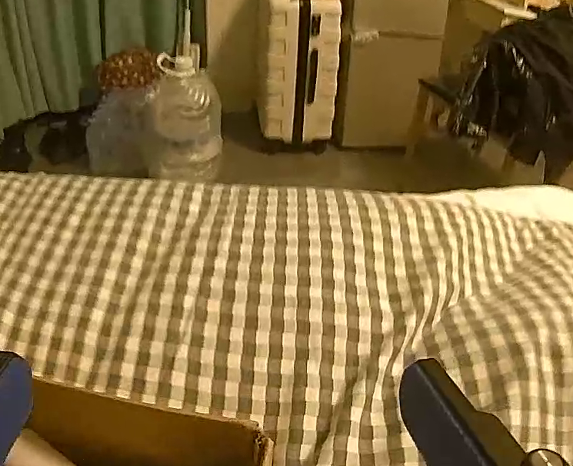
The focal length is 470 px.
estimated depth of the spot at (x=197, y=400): 30 cm.
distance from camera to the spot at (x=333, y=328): 33 cm.
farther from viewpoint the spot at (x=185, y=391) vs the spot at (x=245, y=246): The spot at (x=245, y=246).
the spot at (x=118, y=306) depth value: 34 cm.
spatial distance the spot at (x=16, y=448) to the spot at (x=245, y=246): 23 cm.
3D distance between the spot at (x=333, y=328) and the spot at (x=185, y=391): 11 cm.
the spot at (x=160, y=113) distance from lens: 145 cm.
